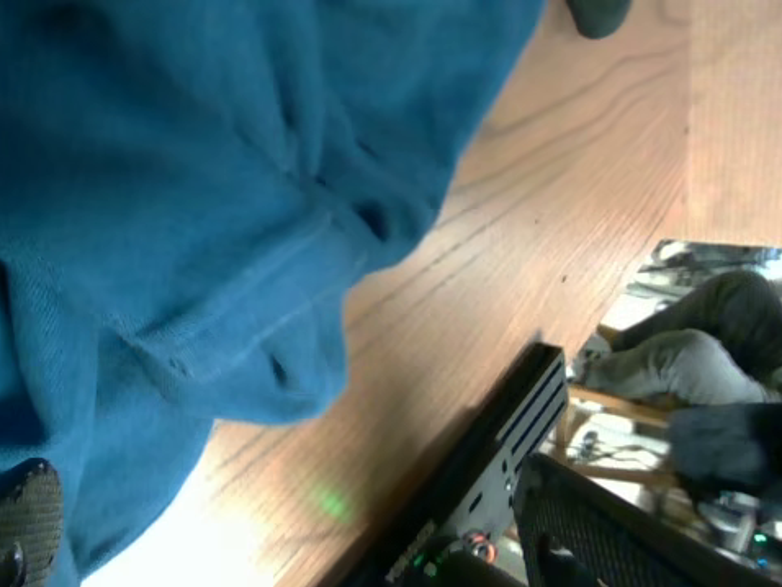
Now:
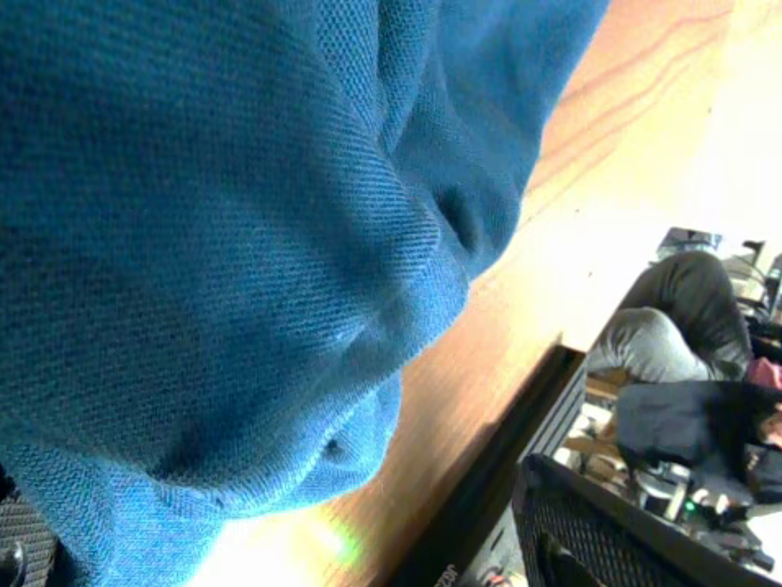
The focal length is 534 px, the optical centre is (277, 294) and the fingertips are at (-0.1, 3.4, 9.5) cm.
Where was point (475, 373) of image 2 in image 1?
[444, 360]
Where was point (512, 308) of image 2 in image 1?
[478, 305]
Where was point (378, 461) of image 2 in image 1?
[330, 398]
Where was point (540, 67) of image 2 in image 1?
[454, 111]
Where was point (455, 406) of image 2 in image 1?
[427, 387]
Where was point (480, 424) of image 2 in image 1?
[458, 406]
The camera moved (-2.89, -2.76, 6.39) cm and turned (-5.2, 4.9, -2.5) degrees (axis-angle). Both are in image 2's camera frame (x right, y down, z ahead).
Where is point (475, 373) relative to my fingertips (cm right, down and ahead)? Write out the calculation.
Match in image 1: (444, 360)
Lens distortion: small
Without the rotation = (444, 360) rotated by (5.2, -4.9, 2.5) degrees = (392, 316)
Parallax in x = 392 − 475 = -83 px
Pixels from centre = 392 − 277 = 115 px
Depth = (focal length × move right − pixels from centre × move ahead) / parallax = (534 × (-2.89) − 115 × 6.39) / (-83) = (-1543.26 − 734.85) / (-83) = -2278.11 / (-83) = 27.4 cm
Right of the camera = (x − centre x) × depth / focal length = (475 − 277) × 27.4 / 534 = 10.2 cm
Down from the camera = (y − centre y) × depth / focal length = (373 − 294) × 27.4 / 534 = 4.1 cm
Offset = (right, down, depth) − fingertips = (10.2, 4.1, 27.4) − (-0.1, 3.4, 9.5) = (10.3, 0.7, 17.9) cm
Between the fingers? no
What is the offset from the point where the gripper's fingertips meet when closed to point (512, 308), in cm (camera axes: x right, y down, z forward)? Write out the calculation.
Match in image 1: (478, 305)
Lens distortion: small
Without the rotation = (478, 305) rotated by (5.2, -4.9, 2.5) degrees = (428, 264)
Parallax in x = 428 − 512 = -84 px
Pixels from centre = 428 − 277 = 151 px
Depth = (focal length × move right − pixels from centre × move ahead) / parallax = (534 × (-2.89) − 151 × 6.39) / (-84) = (-1543.26 − 964.89) / (-84) = -2508.15 / (-84) = 29.9 cm
Right of the camera = (x − centre x) × depth / focal length = (512 − 277) × 29.9 / 534 = 13.2 cm
Down from the camera = (y − centre y) × depth / focal length = (308 − 294) × 29.9 / 534 = 0.8 cm
Offset = (right, down, depth) − fingertips = (13.2, 0.8, 29.9) − (-0.1, 3.4, 9.5) = (13.3, -2.6, 20.4) cm
Between the fingers? no
